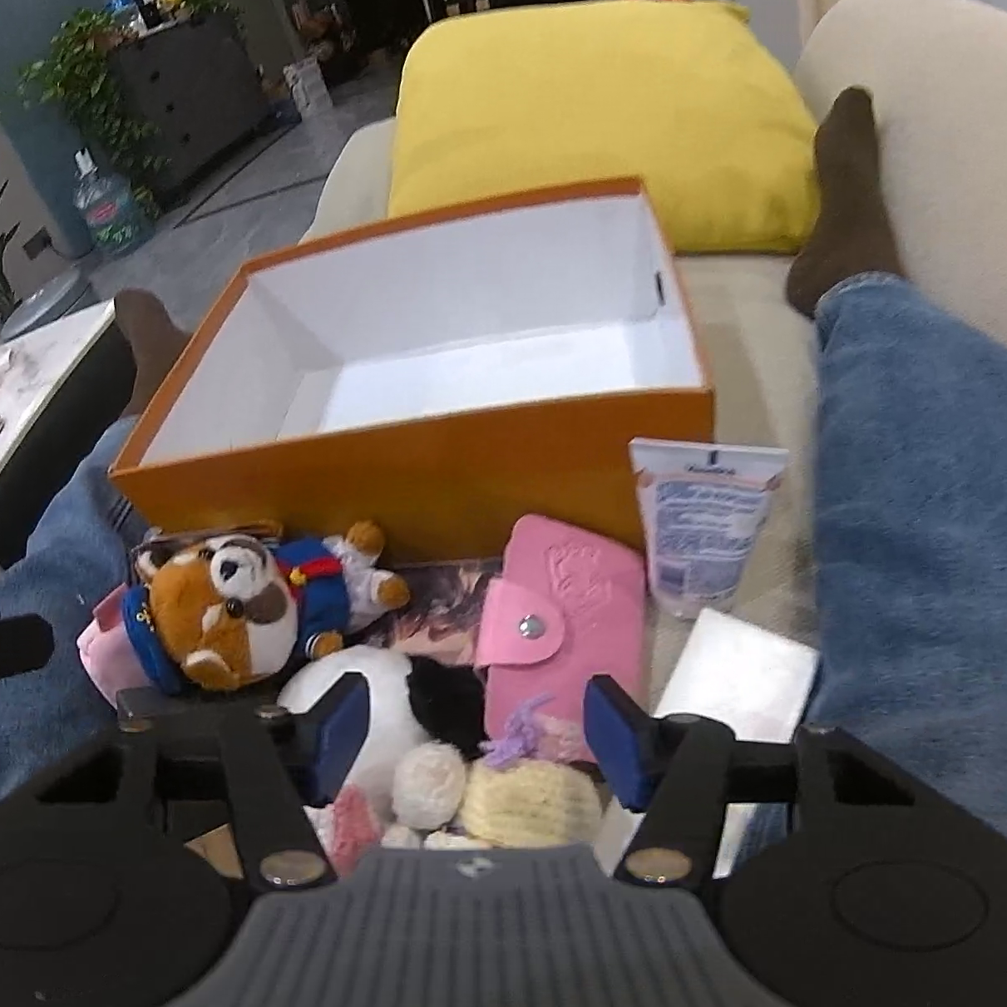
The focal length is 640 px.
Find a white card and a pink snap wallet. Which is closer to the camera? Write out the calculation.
White card: pixel (738, 674), depth ≈ 24.2 cm
Pink snap wallet: pixel (560, 620), depth ≈ 27.1 cm
Compare the depths: 24.2 < 27.1
Closer to the camera: white card
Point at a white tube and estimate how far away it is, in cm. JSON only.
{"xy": [709, 520], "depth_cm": 24.7}
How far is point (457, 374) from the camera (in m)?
0.43
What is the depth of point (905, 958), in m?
0.04
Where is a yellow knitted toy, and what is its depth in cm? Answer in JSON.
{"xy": [530, 799], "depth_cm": 21.5}
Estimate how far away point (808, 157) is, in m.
0.41
